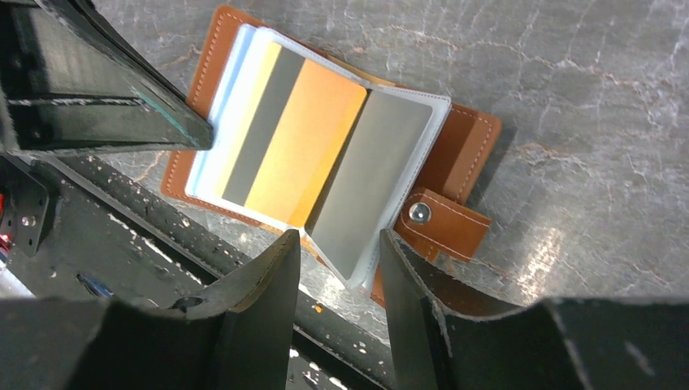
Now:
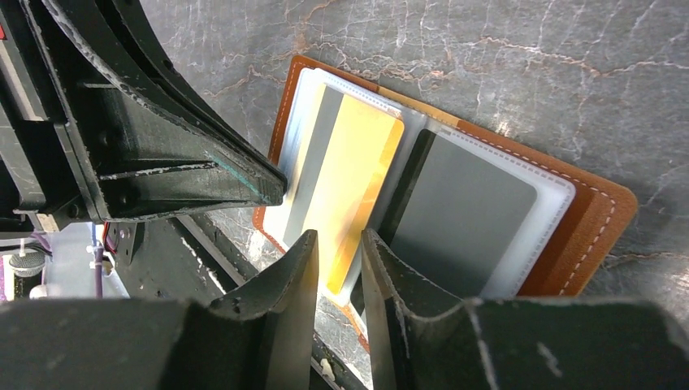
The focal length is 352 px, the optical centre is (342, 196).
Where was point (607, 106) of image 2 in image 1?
[462, 67]
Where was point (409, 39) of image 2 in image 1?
[336, 25]
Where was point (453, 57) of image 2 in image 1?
[369, 38]
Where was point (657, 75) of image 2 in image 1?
[486, 49]
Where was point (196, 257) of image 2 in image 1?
[128, 229]
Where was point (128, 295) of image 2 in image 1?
[30, 293]
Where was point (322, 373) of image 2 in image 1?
hidden
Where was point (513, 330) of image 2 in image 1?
on the gripper
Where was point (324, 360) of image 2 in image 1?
hidden
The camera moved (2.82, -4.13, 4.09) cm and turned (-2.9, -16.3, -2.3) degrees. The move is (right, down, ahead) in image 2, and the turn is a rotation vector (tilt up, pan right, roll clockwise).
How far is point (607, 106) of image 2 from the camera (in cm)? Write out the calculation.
In image 1: (462, 67)
Lens distortion: small
Corrected for the turn = (462, 67) rotated by (2.9, 16.3, 2.3) degrees = (601, 31)
Parallax in y = 31 - 106 = -75 px
Pixels from centre = 31 - 196 = -165 px
Depth = (focal length * move down - pixels from centre * move ahead) / parallax = (352 * (-4.13) - (-165) * 4.09) / (-75) = (-1453.76 - (-674.85)) / (-75) = -778.91 / (-75) = 10.4 cm
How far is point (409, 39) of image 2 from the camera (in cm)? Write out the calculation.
In image 1: (336, 25)
Lens distortion: small
Corrected for the turn = (336, 25) rotated by (2.9, 16.3, 2.3) degrees = (448, -3)
Parallax in y = -3 - 39 = -42 px
Pixels from centre = -3 - 196 = -199 px
Depth = (focal length * move down - pixels from centre * move ahead) / parallax = (352 * (-4.13) - (-199) * 4.09) / (-42) = (-1453.76 - (-813.91)) / (-42) = -639.85 / (-42) = 15.2 cm
